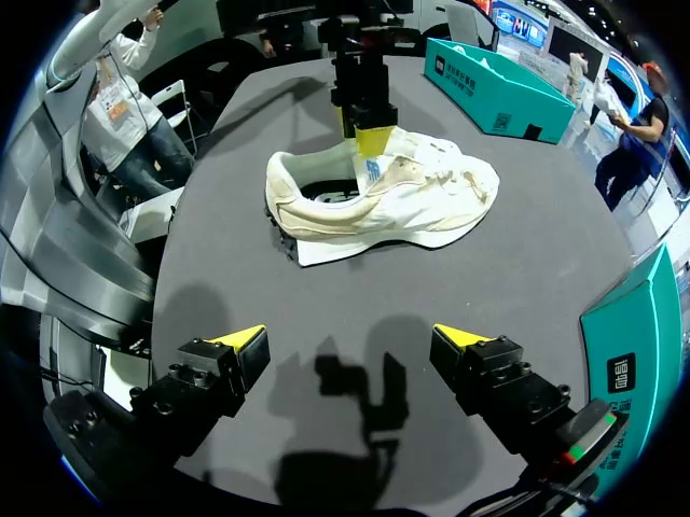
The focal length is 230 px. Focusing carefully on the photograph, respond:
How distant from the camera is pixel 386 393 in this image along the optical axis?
190 millimetres

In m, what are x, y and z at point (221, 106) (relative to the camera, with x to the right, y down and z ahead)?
(-1.452, -1.649, 1.961)

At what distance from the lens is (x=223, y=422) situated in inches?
6.77

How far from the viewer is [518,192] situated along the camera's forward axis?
30.1cm

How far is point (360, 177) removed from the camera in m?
0.204

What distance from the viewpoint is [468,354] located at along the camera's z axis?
74 millimetres

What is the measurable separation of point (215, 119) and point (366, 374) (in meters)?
2.786

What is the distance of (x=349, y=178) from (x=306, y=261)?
10.8cm

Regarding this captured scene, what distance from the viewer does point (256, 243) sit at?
0.280 meters

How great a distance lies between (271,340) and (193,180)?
1.141 ft

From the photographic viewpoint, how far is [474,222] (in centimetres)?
25.5

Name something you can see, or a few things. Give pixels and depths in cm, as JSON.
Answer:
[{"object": "shoe", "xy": [421, 199], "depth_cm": 21.2}]

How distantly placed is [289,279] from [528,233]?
0.343 metres

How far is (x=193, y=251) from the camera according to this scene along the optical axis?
0.922 ft

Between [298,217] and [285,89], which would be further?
[285,89]

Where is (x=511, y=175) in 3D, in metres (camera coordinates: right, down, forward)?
(0.298, -0.134, 0.320)

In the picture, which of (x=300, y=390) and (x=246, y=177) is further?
(x=246, y=177)

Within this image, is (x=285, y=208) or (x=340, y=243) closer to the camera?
(x=285, y=208)
